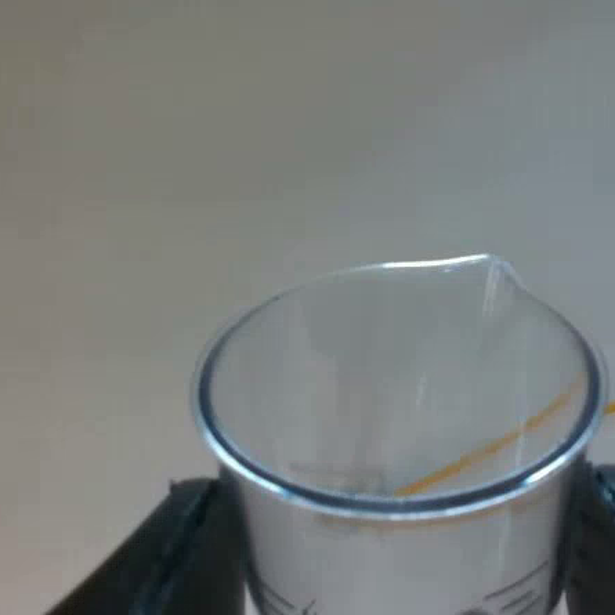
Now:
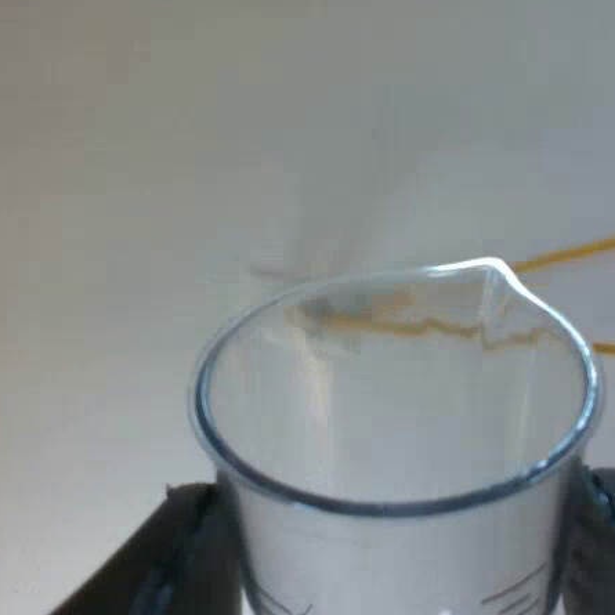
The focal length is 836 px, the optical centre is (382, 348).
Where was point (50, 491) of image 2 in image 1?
out of view
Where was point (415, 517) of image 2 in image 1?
moved
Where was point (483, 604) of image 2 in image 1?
moved
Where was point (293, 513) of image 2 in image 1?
moved
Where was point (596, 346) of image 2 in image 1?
hidden
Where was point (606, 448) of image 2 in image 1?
out of view
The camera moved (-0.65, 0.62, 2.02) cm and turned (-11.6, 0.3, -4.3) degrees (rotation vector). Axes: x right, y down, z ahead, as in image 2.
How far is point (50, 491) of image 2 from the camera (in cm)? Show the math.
Same point in image 1: out of view, so can't triangulate
Depth by eye ≈ 85.8 cm
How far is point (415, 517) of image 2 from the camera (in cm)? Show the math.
Same point in image 1: it moved, so can't triangulate
Depth by eye ≈ 9.0 cm
